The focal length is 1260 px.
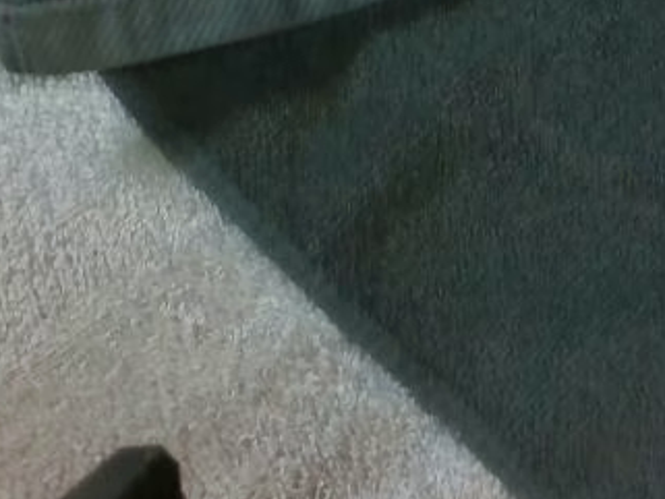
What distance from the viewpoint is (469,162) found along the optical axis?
1.069 feet

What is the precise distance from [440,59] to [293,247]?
6.2cm

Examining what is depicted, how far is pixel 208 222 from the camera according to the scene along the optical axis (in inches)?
13.03

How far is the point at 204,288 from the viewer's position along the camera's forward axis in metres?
0.330

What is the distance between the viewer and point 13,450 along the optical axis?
33.1 cm

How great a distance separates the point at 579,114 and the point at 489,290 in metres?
0.052

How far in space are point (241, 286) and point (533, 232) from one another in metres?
0.076

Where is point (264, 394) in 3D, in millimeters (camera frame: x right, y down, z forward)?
(-17, 37, 327)

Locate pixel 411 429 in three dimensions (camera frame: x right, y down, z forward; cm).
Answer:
(2.0, 4.6, 32.3)

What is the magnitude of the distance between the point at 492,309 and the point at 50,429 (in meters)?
0.115

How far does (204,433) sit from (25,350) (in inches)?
1.95

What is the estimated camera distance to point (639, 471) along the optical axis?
31.7 centimetres

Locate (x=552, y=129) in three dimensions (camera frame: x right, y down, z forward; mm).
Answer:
(57, -31, 325)

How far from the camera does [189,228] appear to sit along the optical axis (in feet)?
1.088

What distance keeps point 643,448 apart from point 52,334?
153mm

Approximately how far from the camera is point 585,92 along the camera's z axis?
1.065 feet

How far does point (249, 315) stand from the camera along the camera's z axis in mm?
329

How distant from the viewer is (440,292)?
32.4 centimetres
